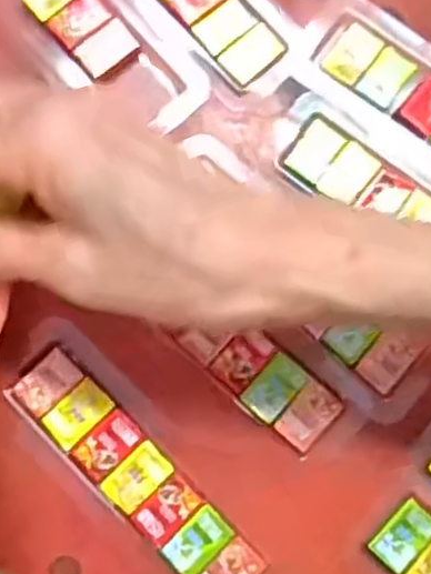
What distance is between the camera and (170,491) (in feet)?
0.959

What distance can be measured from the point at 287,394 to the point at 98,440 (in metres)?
0.076

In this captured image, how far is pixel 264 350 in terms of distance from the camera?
0.303 m

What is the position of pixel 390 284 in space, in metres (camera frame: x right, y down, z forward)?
(0.048, -0.001, 0.210)

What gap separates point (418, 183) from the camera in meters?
0.317

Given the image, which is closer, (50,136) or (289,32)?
(50,136)

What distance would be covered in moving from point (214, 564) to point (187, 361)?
7.8 cm

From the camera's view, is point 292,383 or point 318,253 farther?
point 292,383

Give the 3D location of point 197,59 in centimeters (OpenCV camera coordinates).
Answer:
(-0.8, -9.8, 31.7)

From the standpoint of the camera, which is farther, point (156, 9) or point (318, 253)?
point (156, 9)

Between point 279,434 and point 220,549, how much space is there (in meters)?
0.049

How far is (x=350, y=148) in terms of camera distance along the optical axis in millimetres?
318

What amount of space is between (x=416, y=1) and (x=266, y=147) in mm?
96

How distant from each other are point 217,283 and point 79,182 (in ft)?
0.157

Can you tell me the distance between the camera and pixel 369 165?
12.49 inches

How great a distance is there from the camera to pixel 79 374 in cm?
29.7

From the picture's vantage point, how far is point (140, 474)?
0.960ft

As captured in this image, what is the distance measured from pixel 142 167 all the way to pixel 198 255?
3.1 cm

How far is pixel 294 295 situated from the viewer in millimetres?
212

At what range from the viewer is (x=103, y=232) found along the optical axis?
0.692 feet

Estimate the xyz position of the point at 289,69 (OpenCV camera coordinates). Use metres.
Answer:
(0.031, -0.093, 0.320)
